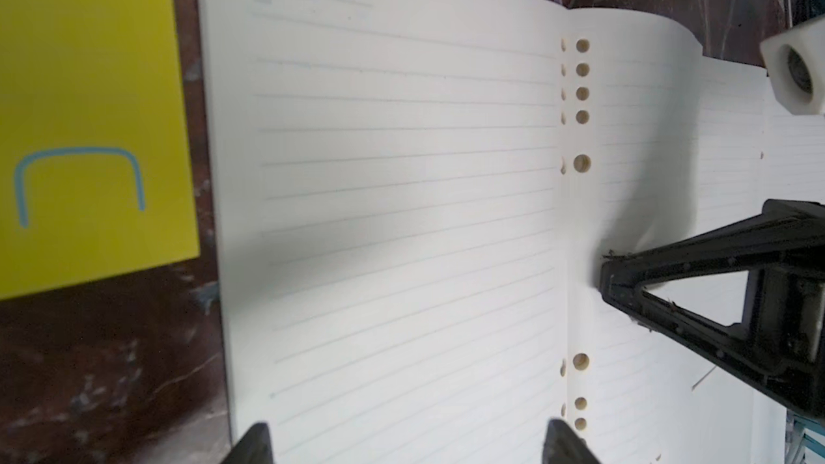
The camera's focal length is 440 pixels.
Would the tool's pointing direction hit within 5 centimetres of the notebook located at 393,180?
Yes.
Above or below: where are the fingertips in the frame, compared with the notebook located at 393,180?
Below.
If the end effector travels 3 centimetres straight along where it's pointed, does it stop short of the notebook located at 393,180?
Yes.
